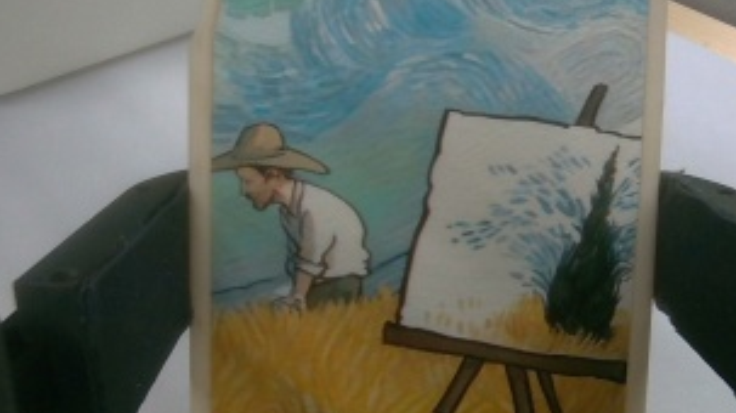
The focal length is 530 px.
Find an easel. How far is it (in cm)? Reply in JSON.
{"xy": [477, 353], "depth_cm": 7.7}
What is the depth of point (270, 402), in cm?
7.8
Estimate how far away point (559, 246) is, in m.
0.08
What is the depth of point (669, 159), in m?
0.28
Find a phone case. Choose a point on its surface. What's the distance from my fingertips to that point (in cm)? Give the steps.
Where the fingertips would meet: pixel (419, 188), depth ≈ 11.2 cm
Phone case: pixel (431, 40), depth ≈ 7.5 cm
Ahead = object depth - fingertip depth = 7.5 - 11.2 = -3.7 cm
Right of the fingertips ≈ -0.1 cm
Down from the fingertips ≈ -2.3 cm
Distance = √(ahead² + right² + down²) = √((-3.7)² + (-0.1)² + (-2.3)²) = 4.4 cm
